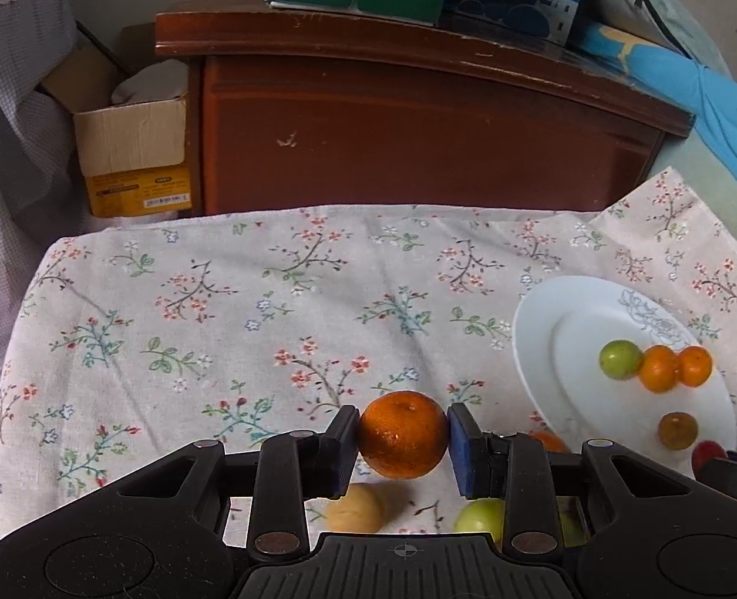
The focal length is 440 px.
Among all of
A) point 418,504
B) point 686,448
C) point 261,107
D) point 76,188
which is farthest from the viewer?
point 76,188

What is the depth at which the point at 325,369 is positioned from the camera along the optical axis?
25.4 centimetres

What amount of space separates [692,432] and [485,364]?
15.3 centimetres

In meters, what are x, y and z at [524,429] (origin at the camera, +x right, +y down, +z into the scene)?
(0.092, 0.078, 0.241)

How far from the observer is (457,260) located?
0.34 meters

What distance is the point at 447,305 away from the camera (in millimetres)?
308

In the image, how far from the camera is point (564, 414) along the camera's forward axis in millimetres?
238

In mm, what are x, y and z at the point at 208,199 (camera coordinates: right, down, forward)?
(-128, -79, 327)

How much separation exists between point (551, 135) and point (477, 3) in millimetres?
255

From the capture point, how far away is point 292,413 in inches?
9.02

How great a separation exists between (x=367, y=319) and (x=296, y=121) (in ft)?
0.50

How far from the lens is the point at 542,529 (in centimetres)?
6.1

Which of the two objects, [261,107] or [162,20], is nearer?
[162,20]

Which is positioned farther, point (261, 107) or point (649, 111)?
point (649, 111)

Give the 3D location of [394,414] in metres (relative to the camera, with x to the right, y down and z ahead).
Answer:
(0.008, 0.036, 0.136)

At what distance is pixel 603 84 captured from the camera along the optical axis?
0.30m

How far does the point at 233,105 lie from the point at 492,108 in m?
0.20

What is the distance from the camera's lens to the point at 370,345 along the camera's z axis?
0.27 meters

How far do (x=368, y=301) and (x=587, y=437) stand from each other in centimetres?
16.7

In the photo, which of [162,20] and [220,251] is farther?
[220,251]

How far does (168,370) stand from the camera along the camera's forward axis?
234 mm

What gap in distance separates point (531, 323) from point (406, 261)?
104 mm

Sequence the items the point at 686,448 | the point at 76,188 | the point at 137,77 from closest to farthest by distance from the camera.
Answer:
the point at 686,448 < the point at 76,188 < the point at 137,77
